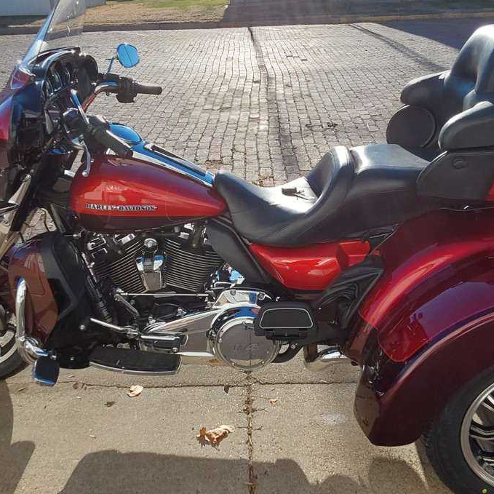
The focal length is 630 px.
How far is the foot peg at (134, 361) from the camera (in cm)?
201.3
